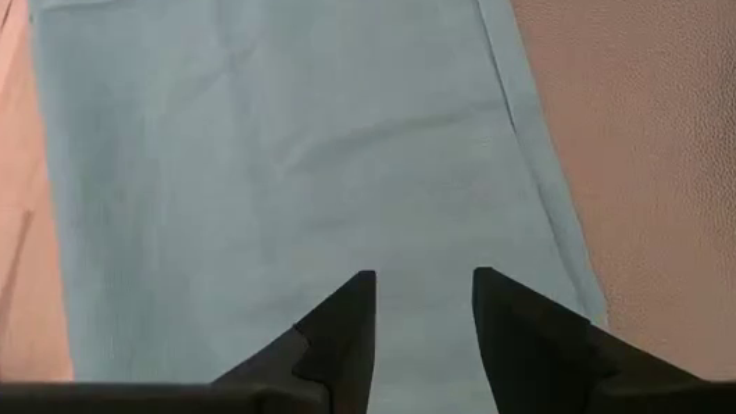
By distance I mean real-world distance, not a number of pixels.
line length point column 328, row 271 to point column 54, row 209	5.9 inches
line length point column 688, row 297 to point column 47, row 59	13.0 inches
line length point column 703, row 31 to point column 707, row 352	5.2 inches
